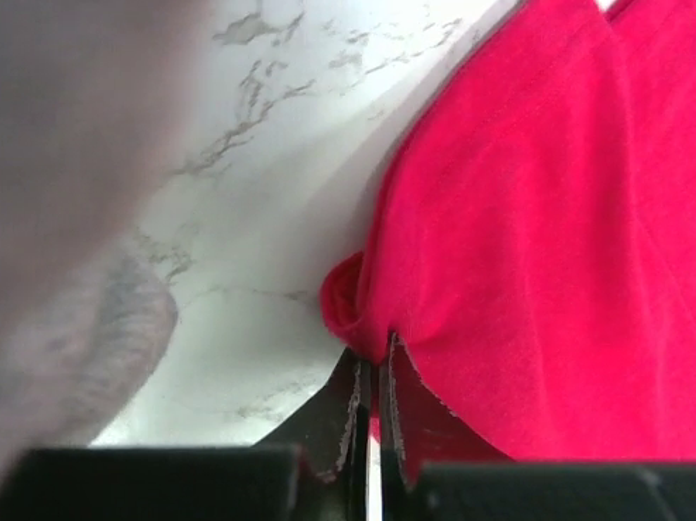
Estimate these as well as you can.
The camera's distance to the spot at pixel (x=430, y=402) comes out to 96 millimetres.
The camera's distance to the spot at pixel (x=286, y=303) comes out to 140 millimetres.
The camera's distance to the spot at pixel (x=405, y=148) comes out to 140 millimetres.
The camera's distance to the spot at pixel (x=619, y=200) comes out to 171 millimetres.
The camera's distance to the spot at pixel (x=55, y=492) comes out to 34 millimetres.
